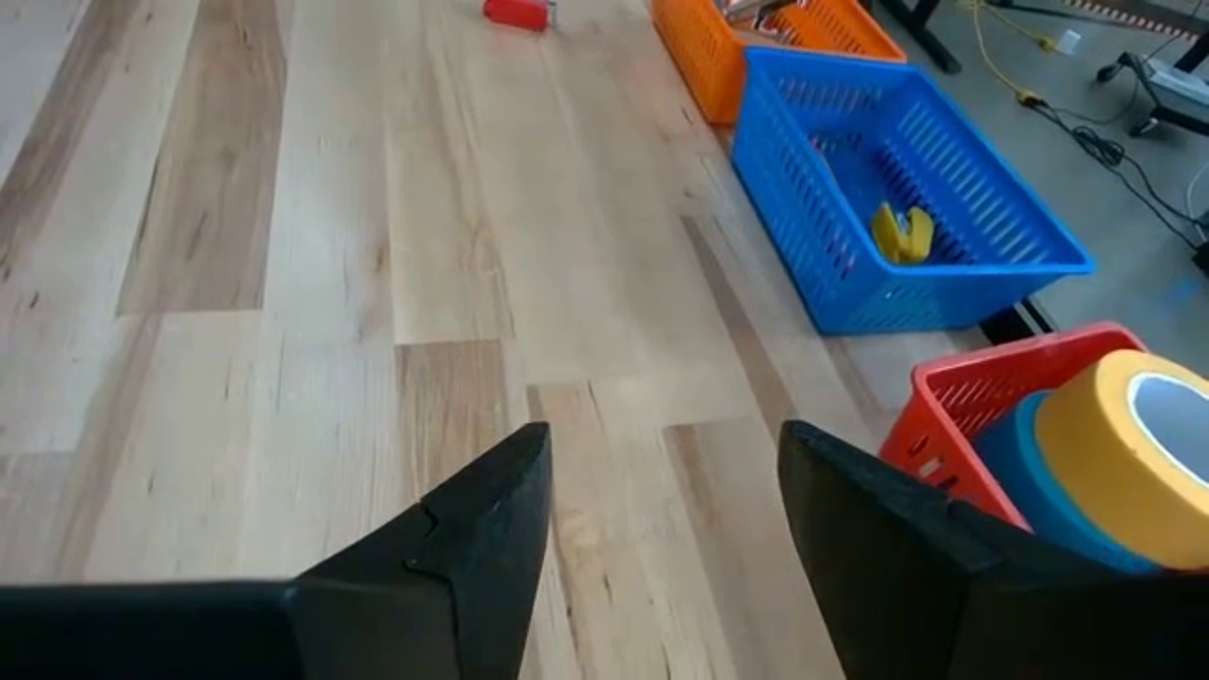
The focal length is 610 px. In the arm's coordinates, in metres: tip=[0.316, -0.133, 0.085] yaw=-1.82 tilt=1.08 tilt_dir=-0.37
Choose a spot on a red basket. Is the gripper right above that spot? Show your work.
Red basket: pixel (968, 386)
Spot straight below the gripper: (583, 608)
Offset right in the picture ≈ 0.124 m
Offset up in the picture ≈ 0.069 m
Picture right, in the arm's axes = (cos(yaw), sin(yaw)) = (cos(-1.82), sin(-1.82)) = (-0.247, -0.969)
Picture up, in the arm's axes = (-sin(yaw), cos(yaw)) = (0.969, -0.247)
Move = offset right · picture right + offset up · picture up = 0.124 · (-0.247, -0.969) + 0.069 · (0.969, -0.247) = (0.036, -0.137) m
New position = tip + move = (0.316, -0.133) + (0.036, -0.137) = (0.352, -0.270) m
Distance to move = √(0.036² + (-0.137)²) = 0.142 m
Lined up (within 0.02 m)? 0.142 ≥ 0.02, so no
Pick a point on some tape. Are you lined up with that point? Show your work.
Tape: pixel (1123, 418)
Spot straight below the gripper: (583, 608)
Offset right in the picture ≈ 0.141 m
Offset up in the picture ≈ 0.039 m
Picture right, in the arm's axes = (cos(yaw), sin(yaw)) = (cos(-1.82), sin(-1.82)) = (-0.247, -0.969)
Picture up, in the arm's axes = (-sin(yaw), cos(yaw)) = (0.969, -0.247)
Move = offset right · picture right + offset up · picture up = 0.141 · (-0.247, -0.969) + 0.039 · (0.969, -0.247) = (0.003, -0.146) m
New position = tip + move = (0.316, -0.133) + (0.003, -0.146) = (0.319, -0.279) m
Distance to move = √(0.003² + (-0.146)²) = 0.146 m
Lined up (within 0.02 m)? 0.146 ≥ 0.02, so no
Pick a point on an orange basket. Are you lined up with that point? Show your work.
Orange basket: pixel (690, 40)
Spot straight below the gripper: (583, 608)
Offset right in the picture ≈ 0.045 m
Offset up in the picture ≈ 0.314 m
Picture right, in the arm's axes = (cos(yaw), sin(yaw)) = (cos(-1.82), sin(-1.82)) = (-0.247, -0.969)
Picture up, in the arm's axes = (-sin(yaw), cos(yaw)) = (0.969, -0.247)
Move = offset right · picture right + offset up · picture up = 0.045 · (-0.247, -0.969) + 0.314 · (0.969, -0.247) = (0.293, -0.121) m
New position = tip + move = (0.316, -0.133) + (0.293, -0.121) = (0.609, -0.254) m
Distance to move = √(0.293² + (-0.121)²) = 0.317 m
Lined up (within 0.02 m)? 0.317 ≥ 0.02, so no
